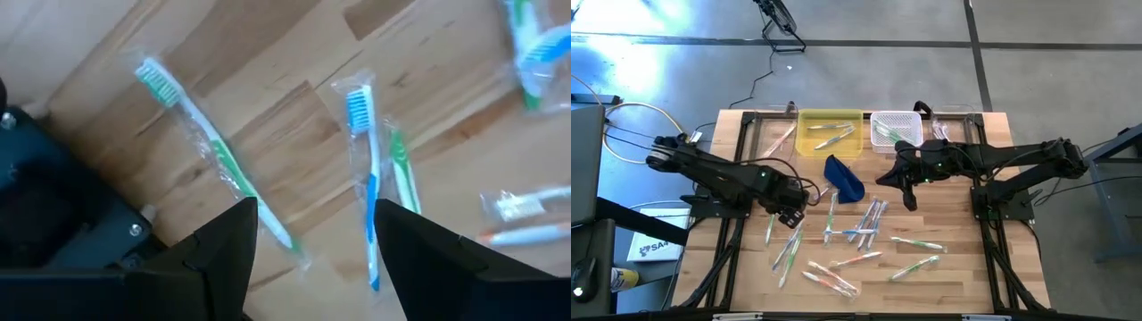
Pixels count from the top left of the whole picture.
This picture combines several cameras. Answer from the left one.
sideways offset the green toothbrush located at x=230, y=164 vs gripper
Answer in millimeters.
left: 52 millimeters
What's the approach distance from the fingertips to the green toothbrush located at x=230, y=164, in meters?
about 0.104 meters
